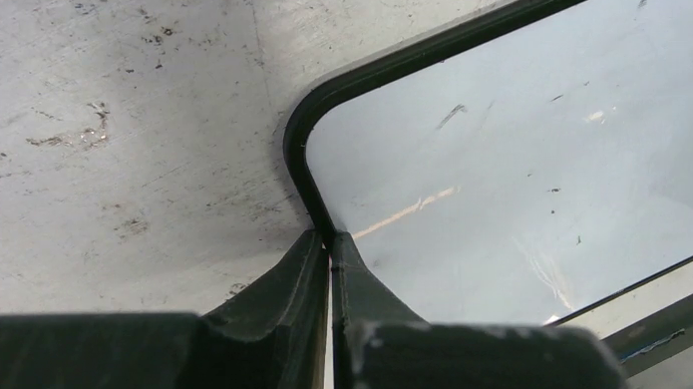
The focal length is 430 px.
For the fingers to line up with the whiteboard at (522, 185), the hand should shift seven centimetres to the right.
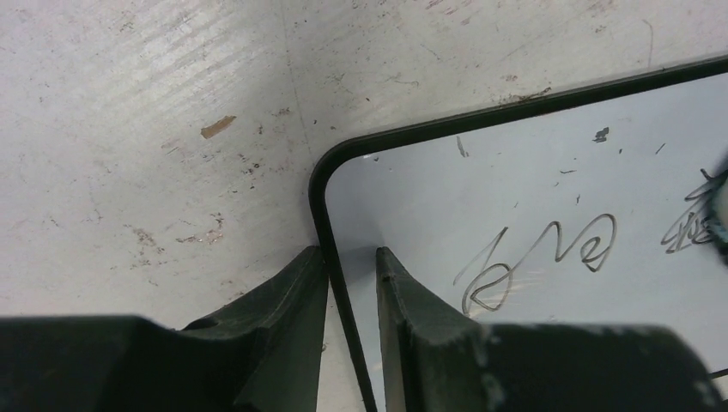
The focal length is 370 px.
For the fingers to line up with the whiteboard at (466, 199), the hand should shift five centimetres to the right.
